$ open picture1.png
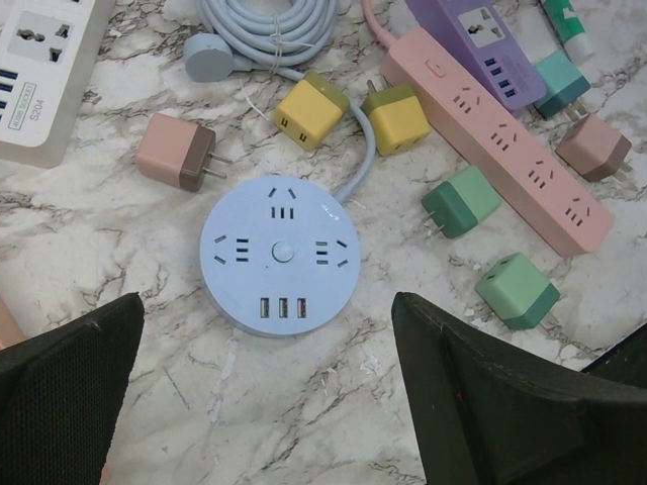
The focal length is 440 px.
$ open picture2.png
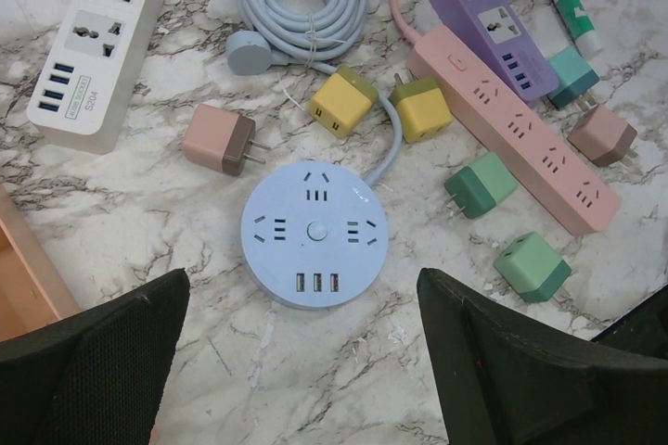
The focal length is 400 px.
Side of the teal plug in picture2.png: right.
